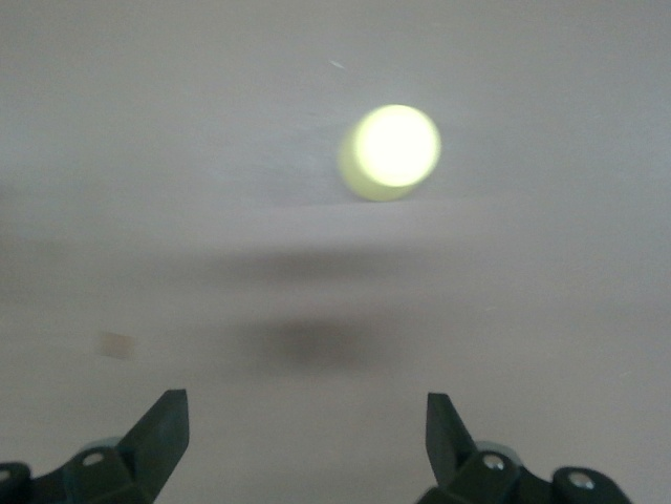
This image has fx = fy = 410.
direct distance the yellow cup at (389, 150)–the spot at pixel (374, 432) = 10.6 in
further back: the spot at pixel (374, 432) or the yellow cup at (389, 150) = the spot at pixel (374, 432)
the spot at pixel (305, 206) z distance from camera = 14.3 in
